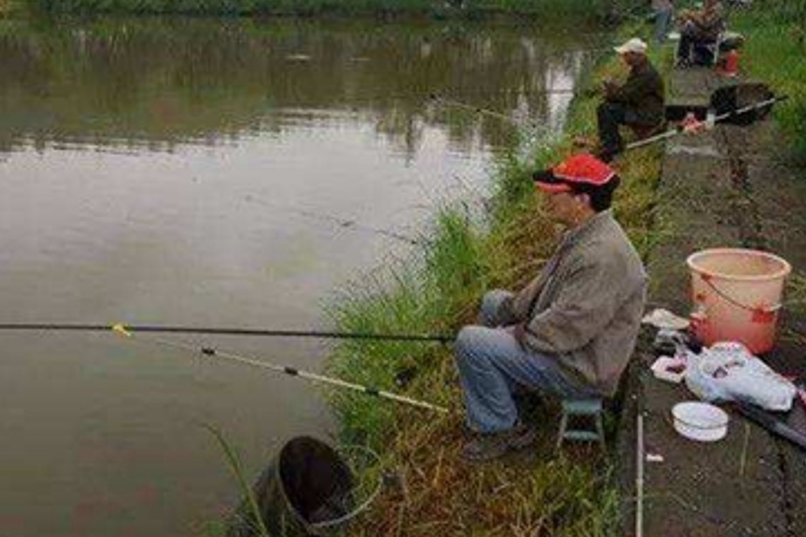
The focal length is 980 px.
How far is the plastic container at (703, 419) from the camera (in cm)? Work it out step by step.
Opposite edges: (671, 420), (729, 420)
True span ≈ 23.9 cm
Span in the image = 729 - 671 = 58 px
Distance = focal length · true span / span in the image = 980 · 23.9 / 58 = 403.8 cm
